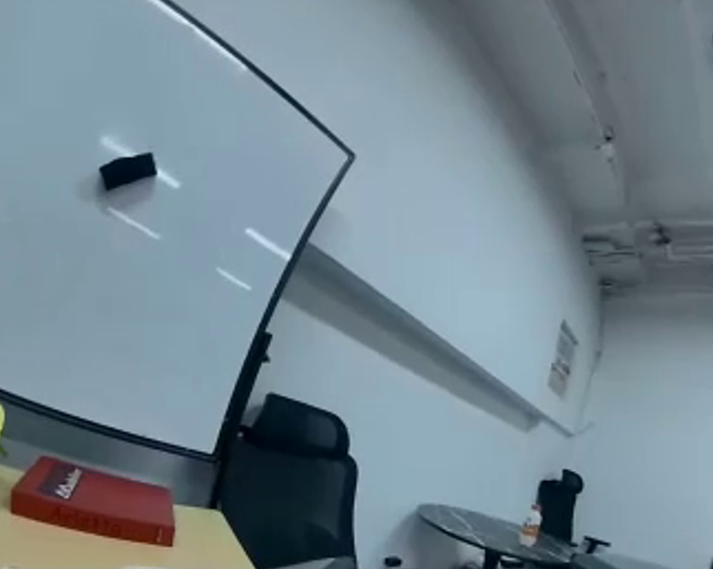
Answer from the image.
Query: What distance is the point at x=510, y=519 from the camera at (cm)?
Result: 176.0 cm.
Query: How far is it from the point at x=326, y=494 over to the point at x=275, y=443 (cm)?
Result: 24.8 cm.
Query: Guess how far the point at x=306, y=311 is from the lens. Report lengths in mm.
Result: 1257 mm.
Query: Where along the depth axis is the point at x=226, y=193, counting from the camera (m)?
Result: 0.850 m.
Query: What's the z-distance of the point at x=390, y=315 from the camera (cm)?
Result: 143.0 cm.
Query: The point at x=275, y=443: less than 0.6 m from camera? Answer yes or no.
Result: No.
